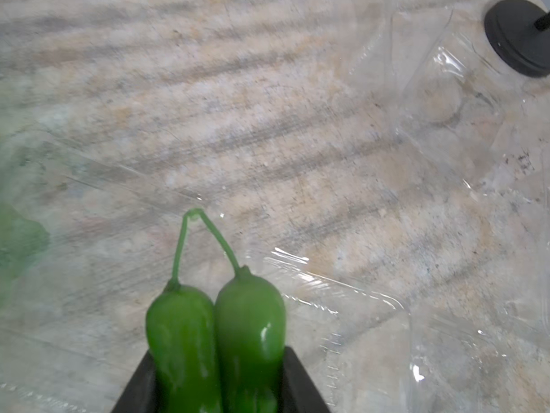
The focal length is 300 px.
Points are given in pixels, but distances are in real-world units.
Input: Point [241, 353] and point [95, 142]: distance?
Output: ~21.4 centimetres
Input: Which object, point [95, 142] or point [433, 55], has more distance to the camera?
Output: point [433, 55]
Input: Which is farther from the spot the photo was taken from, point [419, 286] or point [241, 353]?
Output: point [419, 286]
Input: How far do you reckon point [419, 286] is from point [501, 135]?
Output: ~21.6 centimetres
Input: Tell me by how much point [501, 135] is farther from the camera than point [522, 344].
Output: ~7.2 centimetres
